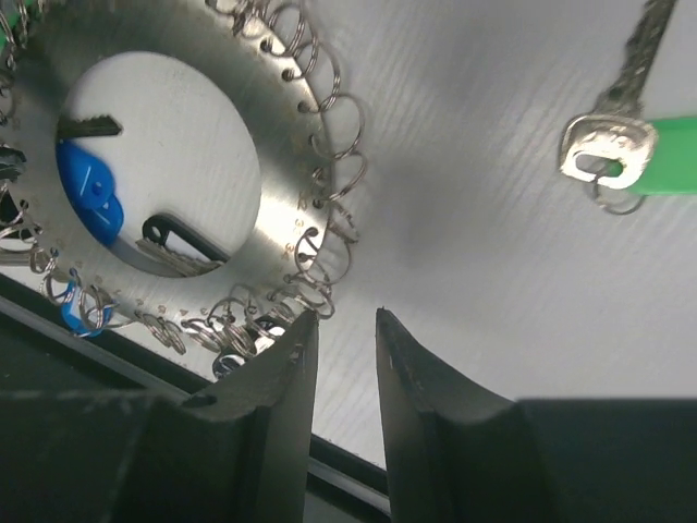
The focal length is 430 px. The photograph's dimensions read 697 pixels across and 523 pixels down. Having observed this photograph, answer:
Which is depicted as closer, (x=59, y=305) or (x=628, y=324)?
(x=628, y=324)

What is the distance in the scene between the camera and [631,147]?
131 mm

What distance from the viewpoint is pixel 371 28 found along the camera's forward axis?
5.36 inches

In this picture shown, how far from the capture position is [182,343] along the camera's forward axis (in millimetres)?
209

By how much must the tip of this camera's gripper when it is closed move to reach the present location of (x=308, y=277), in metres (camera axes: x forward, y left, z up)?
(0.028, 0.016, 0.013)

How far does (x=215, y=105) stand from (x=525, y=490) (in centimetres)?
15.9

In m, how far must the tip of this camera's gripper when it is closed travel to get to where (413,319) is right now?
0.038

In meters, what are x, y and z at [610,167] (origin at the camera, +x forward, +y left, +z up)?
(0.135, -0.084, 0.032)

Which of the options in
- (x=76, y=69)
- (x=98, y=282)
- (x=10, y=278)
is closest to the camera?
(x=76, y=69)

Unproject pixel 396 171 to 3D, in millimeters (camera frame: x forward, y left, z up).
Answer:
(153, -17, 34)

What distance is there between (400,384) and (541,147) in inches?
3.92

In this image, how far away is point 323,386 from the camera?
7.89 inches

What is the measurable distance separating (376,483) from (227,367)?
0.100 metres

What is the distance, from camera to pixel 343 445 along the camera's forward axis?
213 millimetres

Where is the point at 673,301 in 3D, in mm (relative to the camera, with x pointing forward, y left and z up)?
(149, -114, -12)

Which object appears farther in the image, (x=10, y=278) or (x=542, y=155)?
(x=10, y=278)

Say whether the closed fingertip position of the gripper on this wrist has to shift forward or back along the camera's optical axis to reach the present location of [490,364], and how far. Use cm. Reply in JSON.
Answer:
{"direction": "forward", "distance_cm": 2.6}

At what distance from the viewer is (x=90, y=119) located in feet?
0.553

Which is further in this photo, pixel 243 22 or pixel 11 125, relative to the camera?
pixel 11 125

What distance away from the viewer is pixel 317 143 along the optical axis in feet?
0.500

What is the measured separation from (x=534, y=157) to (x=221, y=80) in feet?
0.369

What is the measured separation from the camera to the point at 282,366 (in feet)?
0.301

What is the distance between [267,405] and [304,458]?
0.150ft

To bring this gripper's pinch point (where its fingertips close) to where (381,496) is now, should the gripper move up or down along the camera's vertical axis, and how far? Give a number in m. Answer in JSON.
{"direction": "down", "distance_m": 0.104}

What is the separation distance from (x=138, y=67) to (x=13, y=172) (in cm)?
5.9

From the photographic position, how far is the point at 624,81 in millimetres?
127

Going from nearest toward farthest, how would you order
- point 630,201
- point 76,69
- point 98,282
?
1. point 630,201
2. point 76,69
3. point 98,282
